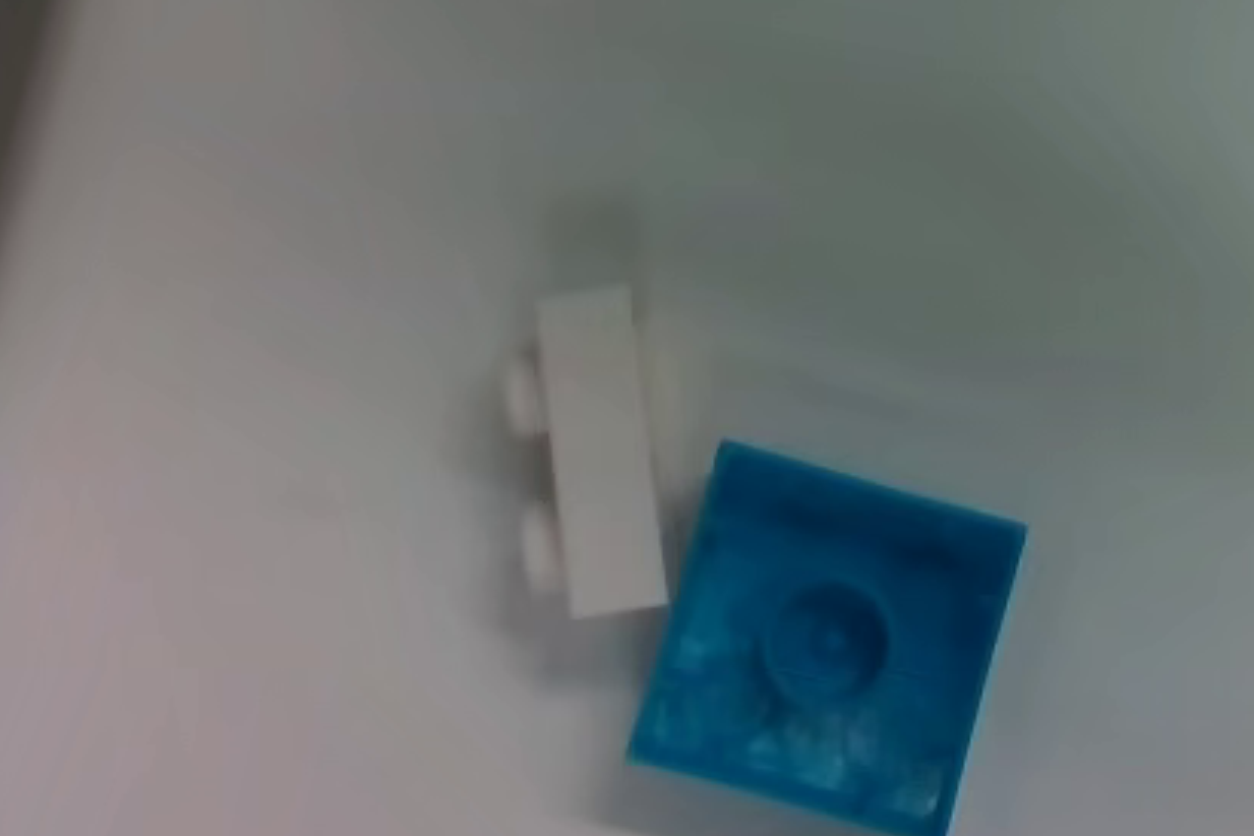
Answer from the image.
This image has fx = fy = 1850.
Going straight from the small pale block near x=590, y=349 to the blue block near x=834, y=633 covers 36 mm.
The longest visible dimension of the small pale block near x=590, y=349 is 31 mm.
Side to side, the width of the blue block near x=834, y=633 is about 30 mm.
